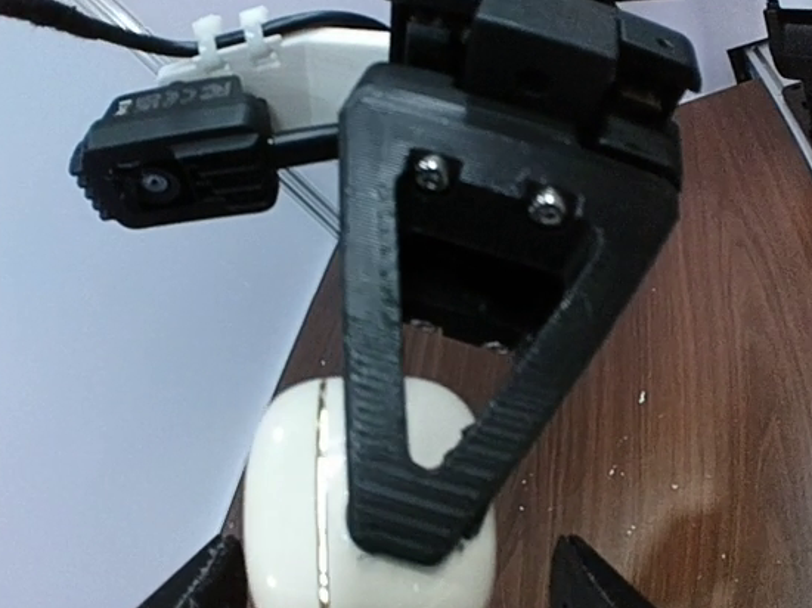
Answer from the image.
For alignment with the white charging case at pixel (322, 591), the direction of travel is left.
